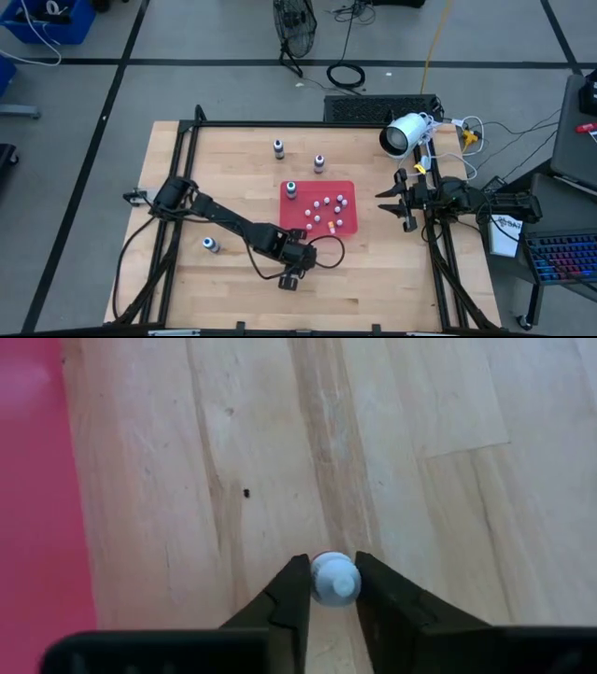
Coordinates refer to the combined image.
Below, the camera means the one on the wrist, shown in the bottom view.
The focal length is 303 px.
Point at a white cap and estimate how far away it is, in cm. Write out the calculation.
Position in the image: (334, 578)
Endpoints: (335, 552), (335, 606)
Span in pixels = 606 - 552 = 54 px
Actual span ~ 1.7 cm
Depth = focal length * actual span / span in pixels = 303 * 1.7 / 54 = 9.5 cm
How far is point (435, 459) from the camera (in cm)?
14.2
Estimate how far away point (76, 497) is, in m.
0.13
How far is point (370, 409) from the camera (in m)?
0.14
